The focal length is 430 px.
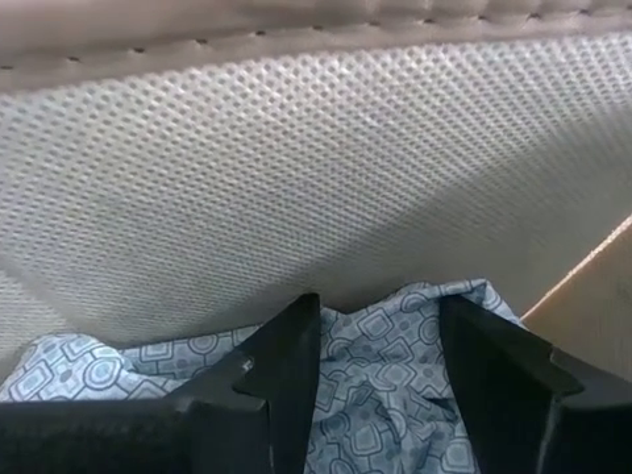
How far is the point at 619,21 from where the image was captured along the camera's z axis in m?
0.071

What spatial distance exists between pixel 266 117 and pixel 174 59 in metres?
0.016

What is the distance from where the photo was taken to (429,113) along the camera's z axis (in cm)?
7.7

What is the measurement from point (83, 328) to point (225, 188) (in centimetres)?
6.2

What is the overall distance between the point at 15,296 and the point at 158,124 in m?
0.059

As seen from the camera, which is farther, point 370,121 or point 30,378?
point 30,378

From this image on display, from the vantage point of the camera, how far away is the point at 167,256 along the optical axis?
3.73 inches

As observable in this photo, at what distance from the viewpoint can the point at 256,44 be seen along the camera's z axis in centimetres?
6.3

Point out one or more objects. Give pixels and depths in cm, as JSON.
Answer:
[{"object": "blue-and-white patterned cloth", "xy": [378, 335], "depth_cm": 11.2}]

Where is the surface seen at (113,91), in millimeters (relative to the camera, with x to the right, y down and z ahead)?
(-29, -21, 64)

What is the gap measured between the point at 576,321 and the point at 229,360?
0.128 meters

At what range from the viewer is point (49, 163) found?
2.80 inches

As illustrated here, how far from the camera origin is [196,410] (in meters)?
0.039

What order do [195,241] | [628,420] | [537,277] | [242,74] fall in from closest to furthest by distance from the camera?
[628,420], [242,74], [195,241], [537,277]

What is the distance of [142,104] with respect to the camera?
0.066 metres

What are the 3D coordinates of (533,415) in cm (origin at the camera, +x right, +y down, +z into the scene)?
(3.3, 2.7, 6.1)

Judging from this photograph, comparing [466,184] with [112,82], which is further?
[466,184]

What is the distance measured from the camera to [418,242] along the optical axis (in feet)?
0.358
